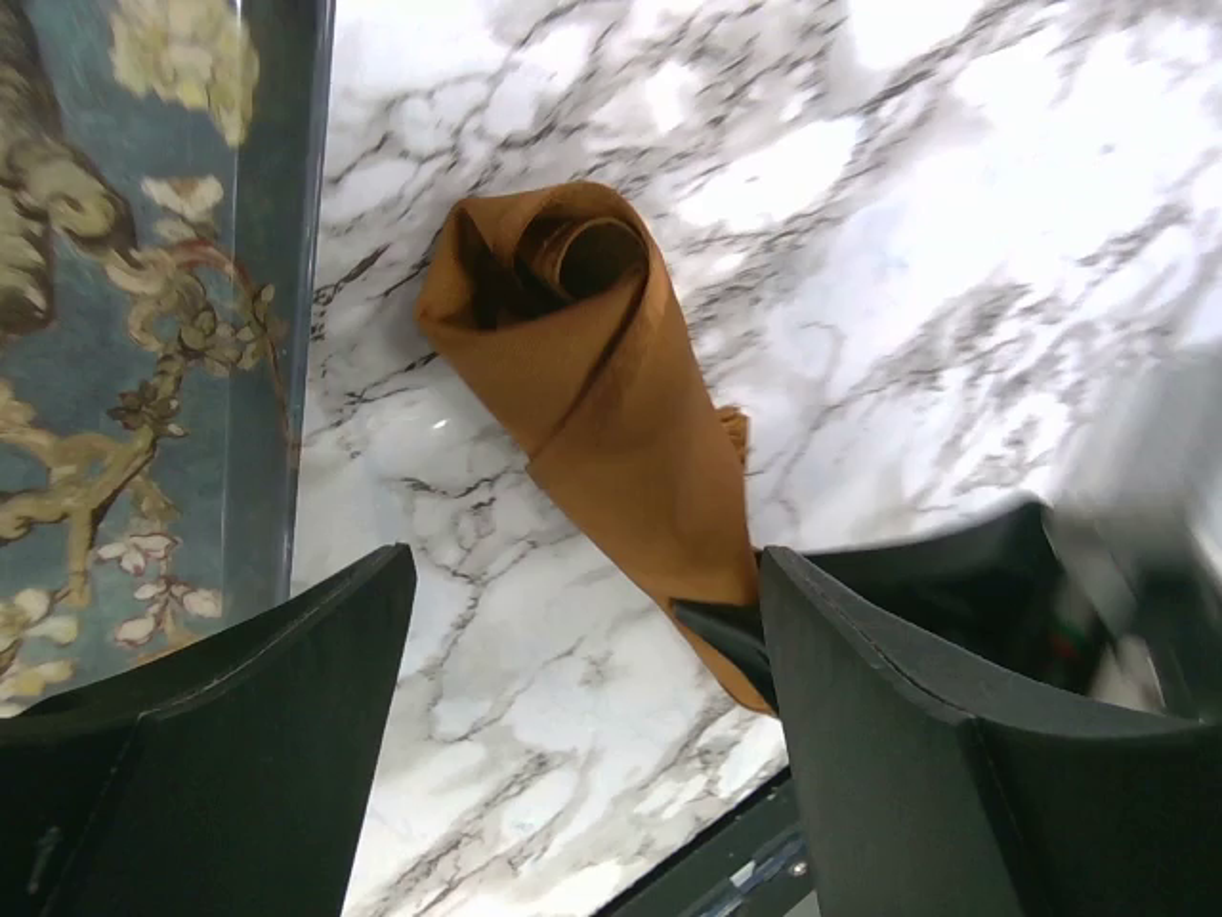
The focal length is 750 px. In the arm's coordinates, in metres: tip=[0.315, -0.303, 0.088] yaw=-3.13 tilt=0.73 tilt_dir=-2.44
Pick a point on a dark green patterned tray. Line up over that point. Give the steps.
Dark green patterned tray: at (115, 287)
Going straight down, the gripper lands at: (447, 450)
Gap right in the picture ≈ -0.065 m
Gap up in the picture ≈ 0.052 m
Picture right, in the arm's axes = (cos(yaw), sin(yaw)) = (cos(-3.13), sin(-3.13)) = (-1.000, -0.012)
Picture up, in the arm's axes = (-sin(yaw), cos(yaw)) = (0.012, -1.000)
Move = gap right × picture right + gap up × picture up = -0.065 × (-1.000, -0.012) + 0.052 × (0.012, -1.000) = (0.066, -0.051) m
New position = tip + move = (0.315, -0.303) + (0.066, -0.051) = (0.381, -0.354) m
Distance to move = √(0.066² + (-0.051)²) = 0.083 m
Lined up already (within 0.02 m)? 0.083 ≥ 0.02, so no
